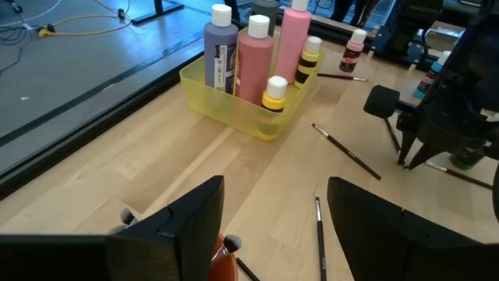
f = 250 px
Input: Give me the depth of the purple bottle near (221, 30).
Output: ~13.9 in
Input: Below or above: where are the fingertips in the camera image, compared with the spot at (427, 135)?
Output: below
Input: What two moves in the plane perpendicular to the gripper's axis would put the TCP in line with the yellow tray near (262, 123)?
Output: right by 0.2 in, down by 1.8 in
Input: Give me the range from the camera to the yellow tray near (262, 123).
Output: ~14.8 in
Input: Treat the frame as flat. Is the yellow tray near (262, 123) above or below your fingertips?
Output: above
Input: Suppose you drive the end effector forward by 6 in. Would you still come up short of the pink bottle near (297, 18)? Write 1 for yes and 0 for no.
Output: 1
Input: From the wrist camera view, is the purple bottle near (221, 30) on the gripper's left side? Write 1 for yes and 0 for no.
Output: 1
